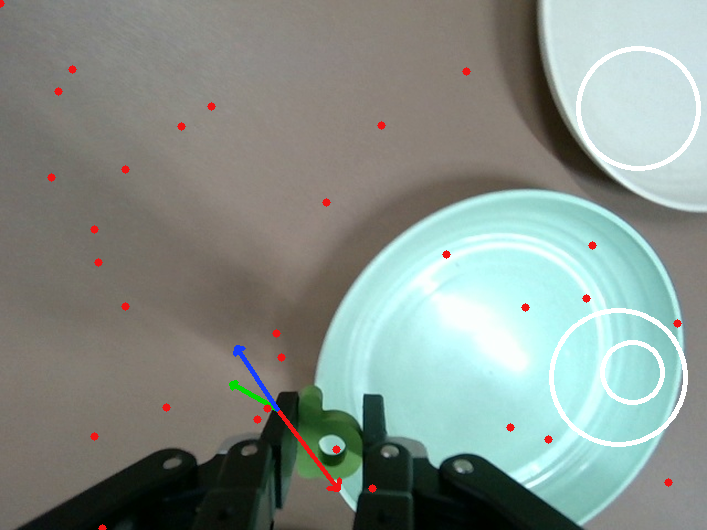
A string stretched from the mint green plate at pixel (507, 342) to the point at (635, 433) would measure 9.1cm.
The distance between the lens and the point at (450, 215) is 19.0cm.
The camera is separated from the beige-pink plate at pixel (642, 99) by 22.3cm.
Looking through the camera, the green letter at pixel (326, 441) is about 15.3cm away.
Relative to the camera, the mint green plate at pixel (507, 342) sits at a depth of 23.4cm.
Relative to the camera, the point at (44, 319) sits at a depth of 19.5cm.
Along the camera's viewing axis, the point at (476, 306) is 22.6cm out.
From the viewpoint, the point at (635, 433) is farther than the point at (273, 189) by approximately 3.7cm.
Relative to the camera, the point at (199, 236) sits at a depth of 20.0cm.
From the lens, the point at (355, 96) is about 20.0cm away.
